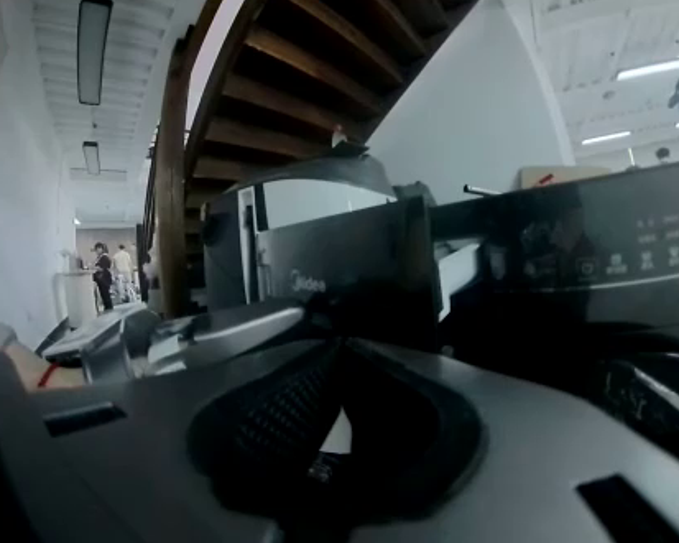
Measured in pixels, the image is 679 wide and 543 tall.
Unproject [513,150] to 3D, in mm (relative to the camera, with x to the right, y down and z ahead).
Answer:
(1156, -742, 1283)

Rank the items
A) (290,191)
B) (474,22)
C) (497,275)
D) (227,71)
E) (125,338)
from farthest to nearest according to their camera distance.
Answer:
(474,22), (227,71), (290,191), (497,275), (125,338)

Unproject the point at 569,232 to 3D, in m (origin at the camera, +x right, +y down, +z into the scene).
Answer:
(0.197, -0.023, 0.165)

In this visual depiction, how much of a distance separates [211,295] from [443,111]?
6.042 ft

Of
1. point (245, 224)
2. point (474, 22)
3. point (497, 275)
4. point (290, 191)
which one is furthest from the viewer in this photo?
point (474, 22)

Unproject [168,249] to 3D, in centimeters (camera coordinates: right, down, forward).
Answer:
(-98.8, -9.1, 128.1)

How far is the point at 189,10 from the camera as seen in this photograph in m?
0.925

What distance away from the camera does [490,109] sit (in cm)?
127.9

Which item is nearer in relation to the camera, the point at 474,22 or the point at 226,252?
the point at 226,252

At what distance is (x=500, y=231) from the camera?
0.208 m

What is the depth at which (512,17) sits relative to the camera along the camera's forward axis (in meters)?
0.949

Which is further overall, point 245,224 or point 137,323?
point 245,224

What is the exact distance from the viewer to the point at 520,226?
194mm

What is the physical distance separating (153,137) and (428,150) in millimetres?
3340

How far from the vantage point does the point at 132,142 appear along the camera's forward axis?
2661mm

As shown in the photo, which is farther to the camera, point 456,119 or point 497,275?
point 456,119

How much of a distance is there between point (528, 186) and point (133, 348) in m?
1.765

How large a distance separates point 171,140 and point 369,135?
4.847 feet

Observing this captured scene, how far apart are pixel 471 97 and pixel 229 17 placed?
164.6cm

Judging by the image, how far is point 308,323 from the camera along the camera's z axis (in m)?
0.177

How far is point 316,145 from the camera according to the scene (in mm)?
1736

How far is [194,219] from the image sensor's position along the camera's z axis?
165.6 centimetres

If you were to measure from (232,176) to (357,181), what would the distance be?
1215 mm
